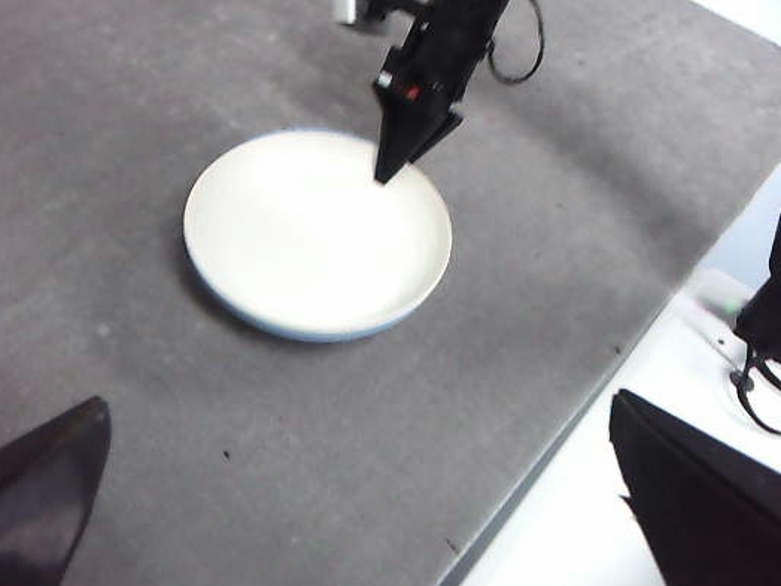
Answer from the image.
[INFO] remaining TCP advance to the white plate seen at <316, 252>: 0.43 m
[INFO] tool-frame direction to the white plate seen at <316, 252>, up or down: Down
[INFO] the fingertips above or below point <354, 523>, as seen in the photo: Above
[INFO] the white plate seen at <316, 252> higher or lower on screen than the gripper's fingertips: Higher
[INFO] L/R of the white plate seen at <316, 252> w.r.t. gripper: Left
